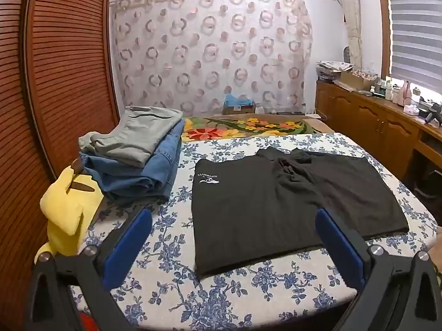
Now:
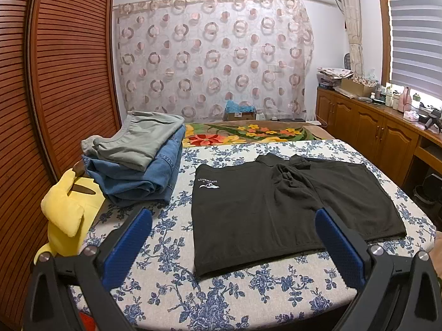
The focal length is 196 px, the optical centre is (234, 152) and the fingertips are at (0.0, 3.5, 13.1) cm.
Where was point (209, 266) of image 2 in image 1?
[211, 264]
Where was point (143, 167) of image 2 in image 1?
[142, 163]
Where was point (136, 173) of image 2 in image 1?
[135, 169]
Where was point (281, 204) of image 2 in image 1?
[283, 199]
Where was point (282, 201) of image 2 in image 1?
[284, 196]
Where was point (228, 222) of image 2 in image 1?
[230, 218]
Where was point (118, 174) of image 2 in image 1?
[116, 171]
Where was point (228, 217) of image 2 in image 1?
[229, 213]
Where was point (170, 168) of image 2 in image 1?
[169, 164]
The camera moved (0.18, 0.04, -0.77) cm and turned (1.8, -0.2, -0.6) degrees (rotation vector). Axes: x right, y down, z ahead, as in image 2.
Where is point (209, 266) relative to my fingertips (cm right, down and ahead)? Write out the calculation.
Match in image 1: (211, 264)
Lens distortion: too large to triangulate
Depth by eye ≈ 22.1 cm
Right of the camera ≈ -3.2 cm
Down from the camera ≈ 14.8 cm
Offset = (right, down, depth) - fingertips = (-3.2, 14.8, 22.1) - (0.0, 3.5, 13.1) = (-3.2, 11.3, 9.0) cm
If I closed now, would that point be between the fingertips? no
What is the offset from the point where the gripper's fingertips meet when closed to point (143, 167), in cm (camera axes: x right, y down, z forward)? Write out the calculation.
Match in image 1: (142, 163)
Lens distortion: small
Without the rotation = (142, 163) rotated by (-1.8, 0.2, 0.6) degrees = (142, 168)
Parallax in x = 142 - 143 = -1 px, too small to triangulate
Depth by eye ≈ 29.2 cm
Right of the camera ≈ -14.6 cm
Down from the camera ≈ 2.4 cm
Offset = (right, down, depth) - fingertips = (-14.6, 2.4, 29.2) - (0.0, 3.5, 13.1) = (-14.6, -1.1, 16.1) cm
If I closed now, would that point be between the fingertips? no
